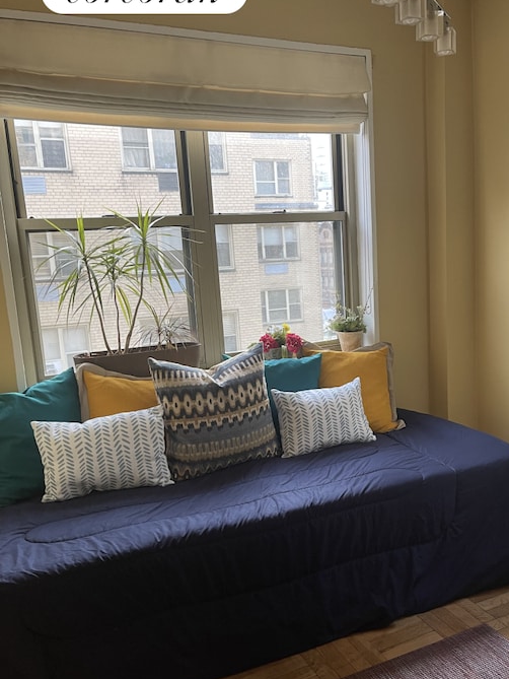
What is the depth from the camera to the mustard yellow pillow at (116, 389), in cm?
266.8
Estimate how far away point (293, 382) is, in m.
3.03
